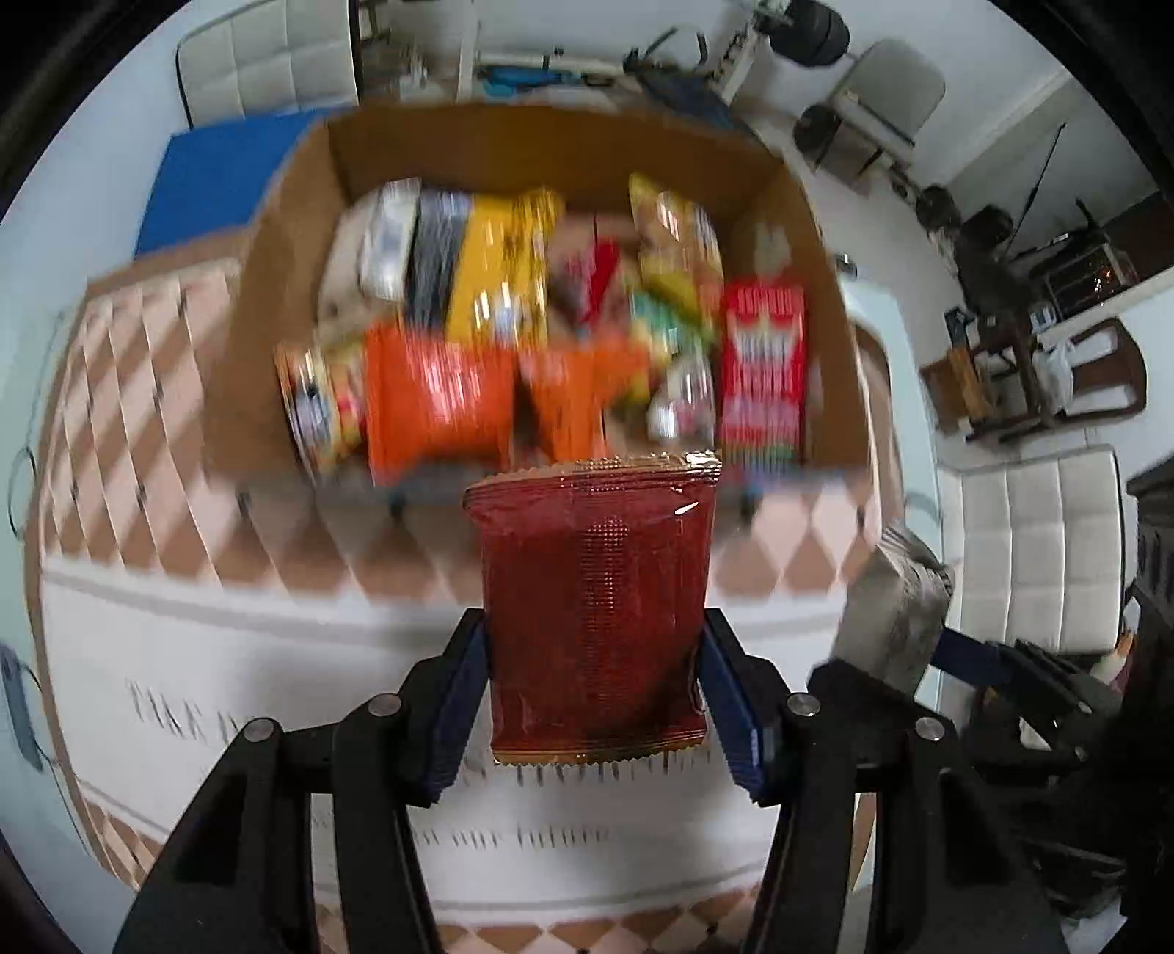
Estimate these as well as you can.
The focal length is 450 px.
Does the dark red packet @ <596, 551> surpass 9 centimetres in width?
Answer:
no
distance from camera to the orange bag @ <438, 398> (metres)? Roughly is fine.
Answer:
0.24 metres.
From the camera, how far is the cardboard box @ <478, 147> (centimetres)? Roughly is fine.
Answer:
Maybe 23 centimetres.
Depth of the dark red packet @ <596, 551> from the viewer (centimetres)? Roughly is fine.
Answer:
About 11 centimetres from the camera.
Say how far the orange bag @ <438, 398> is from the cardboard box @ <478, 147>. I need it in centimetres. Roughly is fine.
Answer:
Roughly 19 centimetres.
